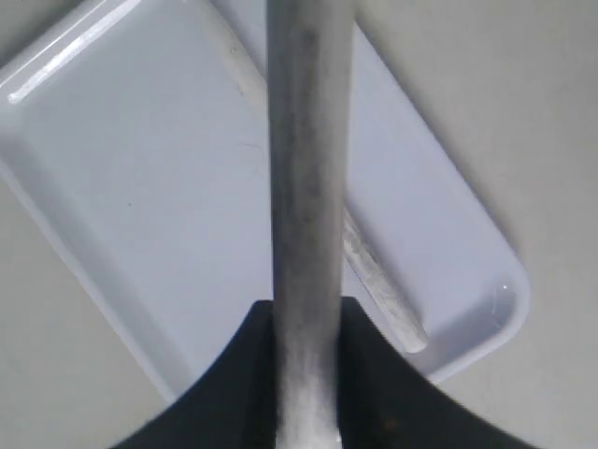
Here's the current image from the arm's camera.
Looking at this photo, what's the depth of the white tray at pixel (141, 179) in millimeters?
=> 248 mm.
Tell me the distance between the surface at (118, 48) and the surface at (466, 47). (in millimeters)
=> 179 mm.
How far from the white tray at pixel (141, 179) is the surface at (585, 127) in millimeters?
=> 229 mm.
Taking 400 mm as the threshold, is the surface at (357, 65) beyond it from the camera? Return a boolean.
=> False
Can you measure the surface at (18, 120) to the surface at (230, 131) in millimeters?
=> 116 mm.
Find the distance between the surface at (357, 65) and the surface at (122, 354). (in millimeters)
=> 201 mm.
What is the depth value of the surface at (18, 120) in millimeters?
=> 250 mm.
